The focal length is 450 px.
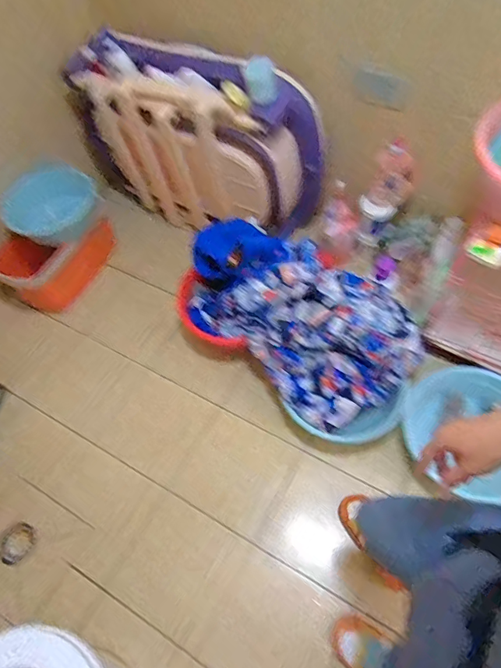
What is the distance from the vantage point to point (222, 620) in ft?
4.104

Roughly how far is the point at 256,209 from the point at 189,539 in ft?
3.694

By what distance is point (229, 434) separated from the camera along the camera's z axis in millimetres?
1463

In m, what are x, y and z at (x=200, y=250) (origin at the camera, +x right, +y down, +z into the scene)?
(-0.169, -0.284, 1.523)

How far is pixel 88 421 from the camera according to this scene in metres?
1.561

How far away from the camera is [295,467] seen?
1423 millimetres

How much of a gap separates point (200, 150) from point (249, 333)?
634 mm

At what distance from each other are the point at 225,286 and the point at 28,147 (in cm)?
164.7

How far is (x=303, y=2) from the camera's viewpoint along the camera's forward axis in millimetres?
1340

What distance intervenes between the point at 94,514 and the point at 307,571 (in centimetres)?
67.9

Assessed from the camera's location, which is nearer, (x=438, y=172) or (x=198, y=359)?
(x=438, y=172)

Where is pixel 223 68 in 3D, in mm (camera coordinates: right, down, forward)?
(-86, -860, 1451)

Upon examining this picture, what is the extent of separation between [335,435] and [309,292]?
1.438 ft

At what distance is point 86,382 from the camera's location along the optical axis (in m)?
1.612

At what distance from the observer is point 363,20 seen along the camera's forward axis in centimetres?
132.9

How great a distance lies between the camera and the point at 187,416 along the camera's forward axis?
152.0 cm

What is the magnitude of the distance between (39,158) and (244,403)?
74.12 inches

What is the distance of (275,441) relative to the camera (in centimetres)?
145.5

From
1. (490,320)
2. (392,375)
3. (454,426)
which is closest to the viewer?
(454,426)

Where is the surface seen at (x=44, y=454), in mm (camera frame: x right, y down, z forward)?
(-695, 408, 1511)

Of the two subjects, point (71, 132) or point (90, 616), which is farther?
point (71, 132)

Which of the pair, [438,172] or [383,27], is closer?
[383,27]

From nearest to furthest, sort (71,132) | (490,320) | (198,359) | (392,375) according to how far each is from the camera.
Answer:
(490,320), (392,375), (198,359), (71,132)
